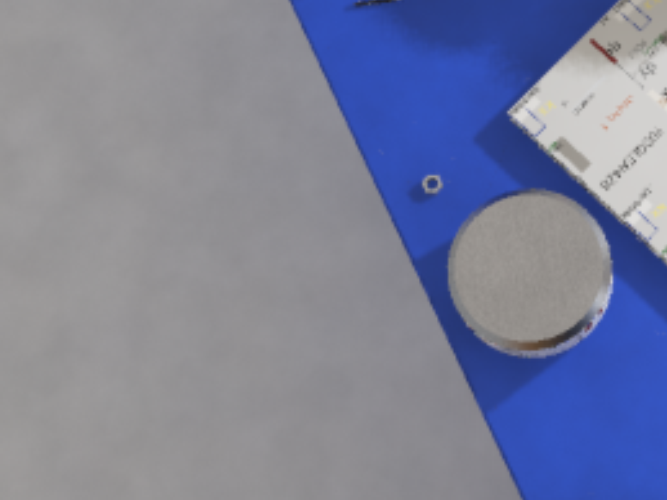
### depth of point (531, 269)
About 80 cm

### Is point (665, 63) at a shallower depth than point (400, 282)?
Yes

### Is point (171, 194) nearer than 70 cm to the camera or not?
No

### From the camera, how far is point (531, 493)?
About 81 cm

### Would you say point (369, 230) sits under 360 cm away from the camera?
Yes

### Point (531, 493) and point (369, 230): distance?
About 79 cm

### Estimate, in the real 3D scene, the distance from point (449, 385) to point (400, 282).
About 11 cm

